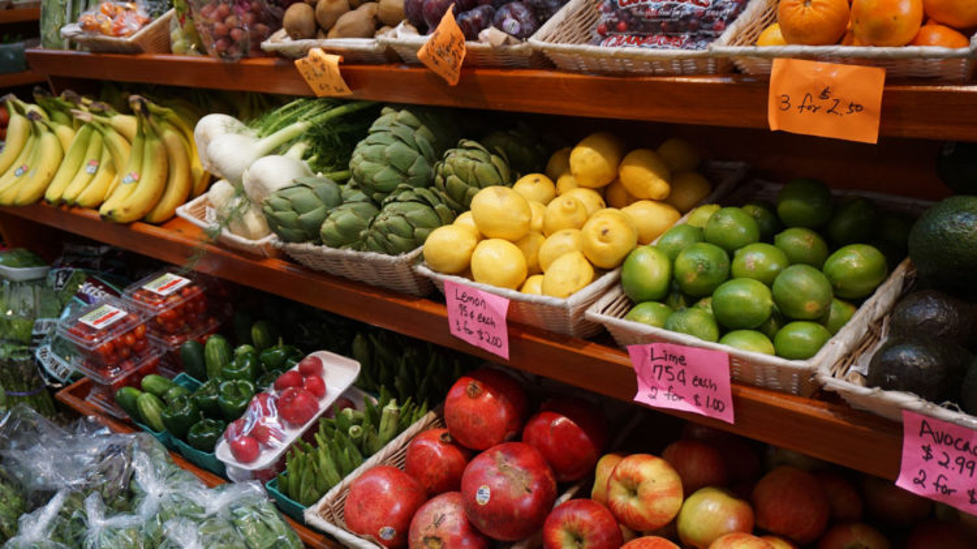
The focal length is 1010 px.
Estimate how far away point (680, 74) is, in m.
0.865
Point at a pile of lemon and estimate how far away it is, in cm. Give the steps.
Position in the image: (569, 215)
Endpoints: (431, 267), (700, 161)
Span in pixels = √((700 - 431)² + (267 - 161)²) = 289 px
Actual span ≈ 29.1 cm
Depth = focal length · actual span / span in pixels = 1010 · 29.1 / 289 = 101.7 cm
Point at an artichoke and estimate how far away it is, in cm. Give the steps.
Position in the image: (401, 150)
Endpoints: (357, 181), (448, 118)
Span in pixels = √((448 - 357)² + (181 - 118)²) = 111 px
Actual span ≈ 12.7 cm
Depth = focal length · actual span / span in pixels = 1010 · 12.7 / 111 = 115.6 cm
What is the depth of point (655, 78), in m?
0.874
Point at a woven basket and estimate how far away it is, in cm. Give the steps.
Position in the image: (758, 361)
Endpoints: (620, 346), (902, 286)
Span in pixels = √((902 - 620)² + (346 - 286)²) = 288 px
Actual span ≈ 23.4 cm
Depth = focal length · actual span / span in pixels = 1010 · 23.4 / 288 = 82.1 cm
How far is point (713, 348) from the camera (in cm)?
81.8
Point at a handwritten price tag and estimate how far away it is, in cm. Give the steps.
Position in the image: (826, 99)
Endpoints: (770, 91), (881, 106)
Span in pixels = √((881 - 770)² + (106 - 91)²) = 112 px
Actual span ≈ 8.6 cm
Depth = focal length · actual span / span in pixels = 1010 · 8.6 / 112 = 77.6 cm
